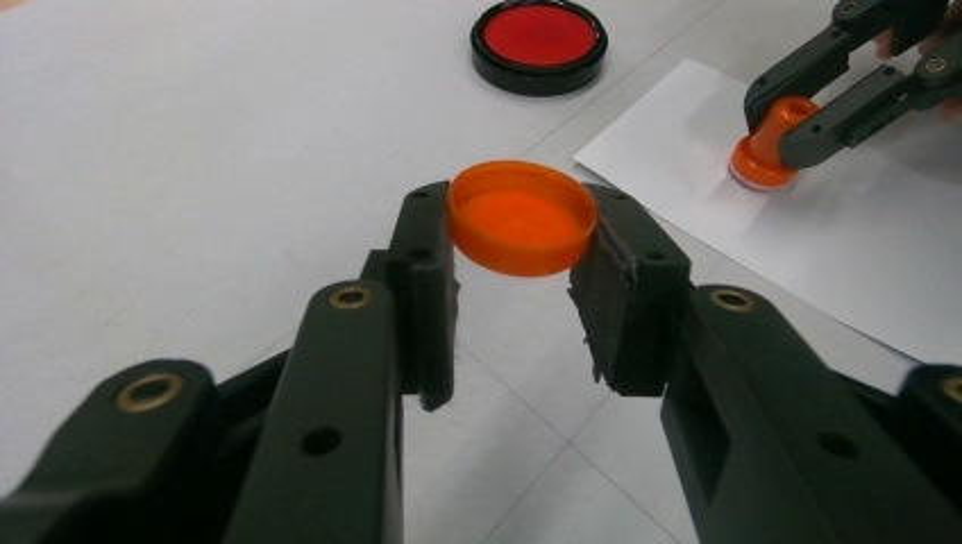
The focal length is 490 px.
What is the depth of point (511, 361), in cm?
16.4
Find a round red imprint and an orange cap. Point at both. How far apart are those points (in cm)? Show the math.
Round red imprint: at (538, 35), depth ≈ 24.8 cm
Orange cap: at (758, 173), depth ≈ 19.9 cm
Gap in the image plane ≈ 11.6 cm
Depth gap = 24.8 − 19.9 = 4.9 cm
Straight-line distance = √(gap in the image plane² + depth gap²) = √(11.6² + 4.9²) = 12.6 cm
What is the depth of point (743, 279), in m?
0.18
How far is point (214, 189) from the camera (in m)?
0.21
